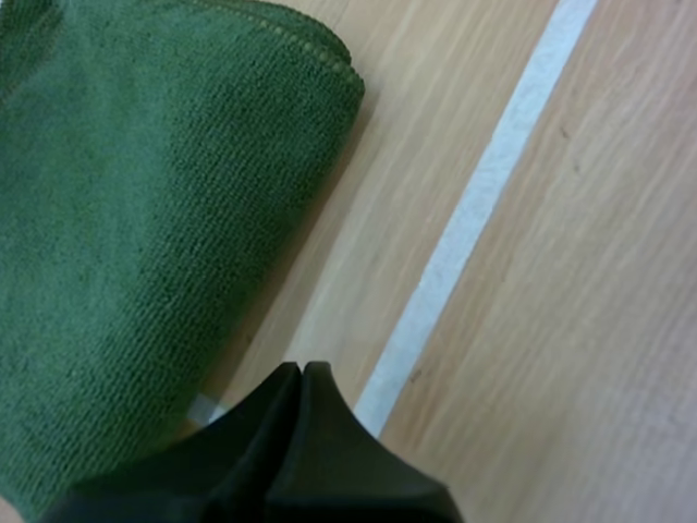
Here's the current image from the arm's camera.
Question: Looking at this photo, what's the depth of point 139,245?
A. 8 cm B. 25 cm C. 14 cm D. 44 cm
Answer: C

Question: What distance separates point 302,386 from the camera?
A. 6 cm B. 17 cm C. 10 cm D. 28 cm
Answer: C

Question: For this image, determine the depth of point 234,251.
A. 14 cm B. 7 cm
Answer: A

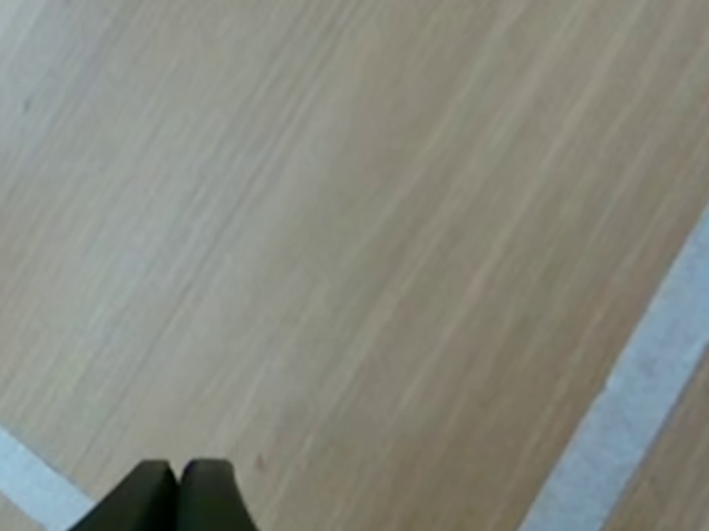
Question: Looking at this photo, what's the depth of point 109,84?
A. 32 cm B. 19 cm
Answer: B

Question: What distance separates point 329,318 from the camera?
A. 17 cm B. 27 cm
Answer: A

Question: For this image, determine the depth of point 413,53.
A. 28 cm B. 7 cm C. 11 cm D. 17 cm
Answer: D

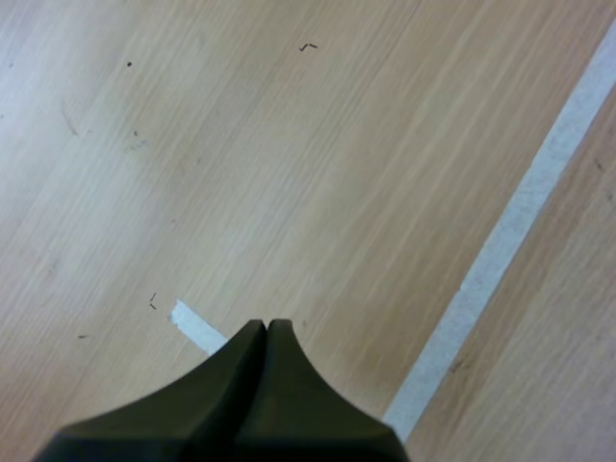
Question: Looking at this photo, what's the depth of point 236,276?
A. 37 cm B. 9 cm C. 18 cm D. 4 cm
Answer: C

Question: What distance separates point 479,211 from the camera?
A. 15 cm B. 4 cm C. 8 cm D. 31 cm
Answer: A

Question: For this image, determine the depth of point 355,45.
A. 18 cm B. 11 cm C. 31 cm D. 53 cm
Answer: A

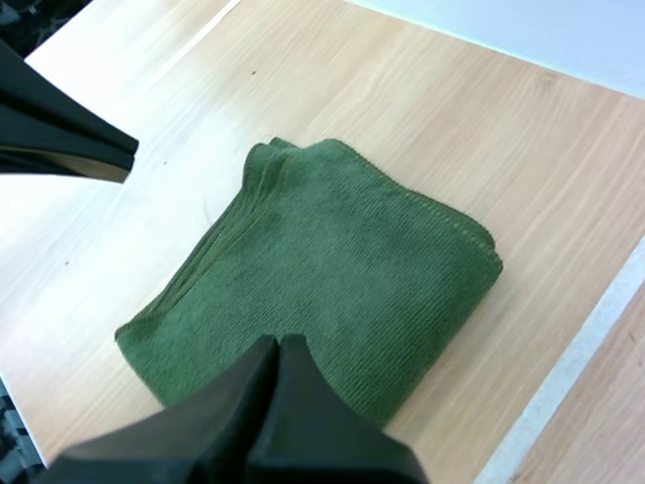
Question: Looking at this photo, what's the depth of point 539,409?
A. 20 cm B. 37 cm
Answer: A

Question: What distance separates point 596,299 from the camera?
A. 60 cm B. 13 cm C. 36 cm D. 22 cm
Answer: D

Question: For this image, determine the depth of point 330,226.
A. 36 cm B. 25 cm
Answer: B

